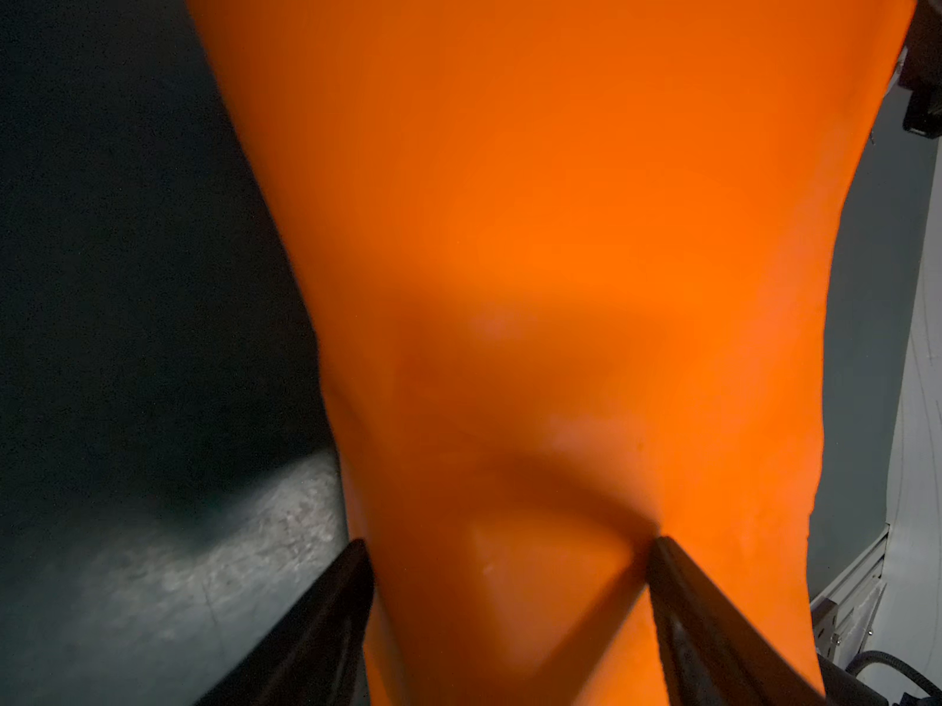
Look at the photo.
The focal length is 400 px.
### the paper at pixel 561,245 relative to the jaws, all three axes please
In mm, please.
8 to the right, 73 up, 4 back

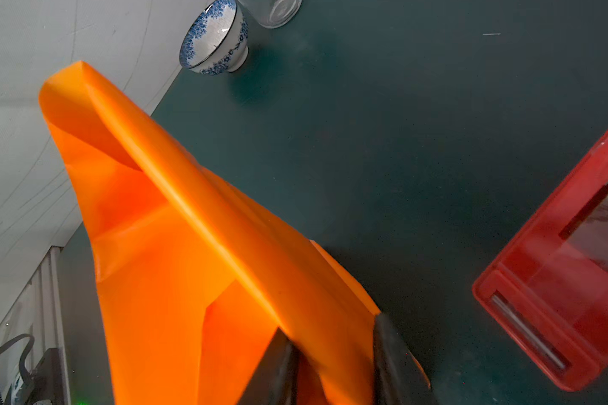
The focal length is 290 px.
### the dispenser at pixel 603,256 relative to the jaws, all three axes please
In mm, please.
110 to the right, 5 up, 25 forward

